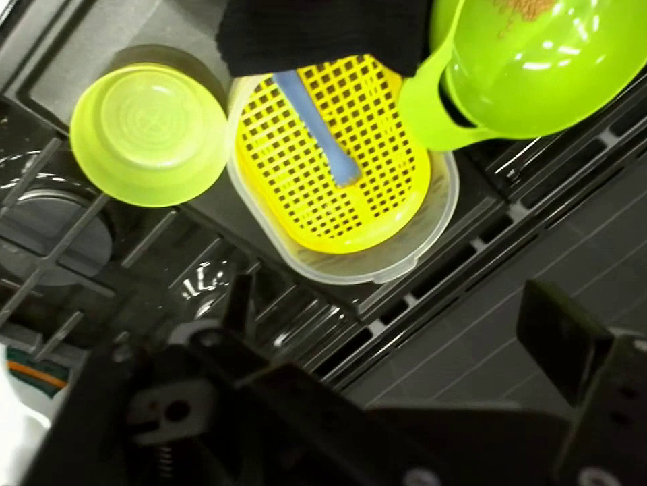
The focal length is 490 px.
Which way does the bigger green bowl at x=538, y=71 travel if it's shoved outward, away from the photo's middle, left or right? Right.
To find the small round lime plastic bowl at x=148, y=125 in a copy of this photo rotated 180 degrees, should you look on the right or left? Right.
